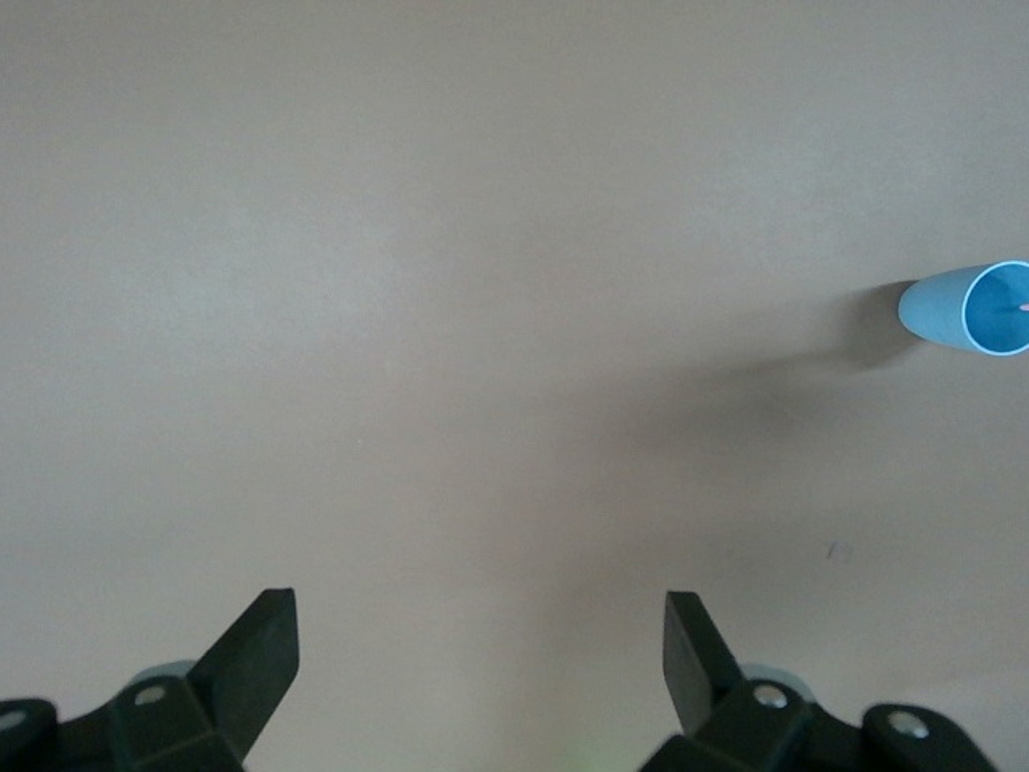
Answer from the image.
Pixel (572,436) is 0.0 centimetres above the table.
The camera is 60.3 centimetres above the table.
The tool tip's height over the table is 45.0 centimetres.
